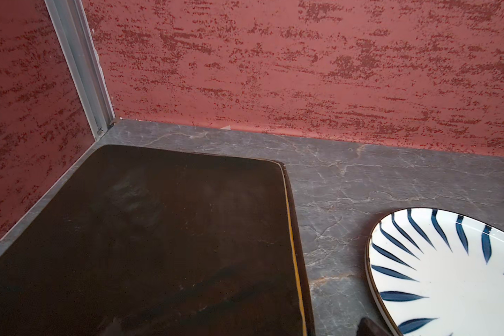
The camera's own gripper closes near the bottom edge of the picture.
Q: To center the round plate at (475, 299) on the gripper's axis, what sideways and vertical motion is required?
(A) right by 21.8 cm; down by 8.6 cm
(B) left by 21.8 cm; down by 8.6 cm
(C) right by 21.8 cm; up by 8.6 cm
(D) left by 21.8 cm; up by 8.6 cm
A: (A)
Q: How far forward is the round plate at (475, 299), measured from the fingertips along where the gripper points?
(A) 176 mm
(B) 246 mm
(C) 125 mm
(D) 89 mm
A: (D)
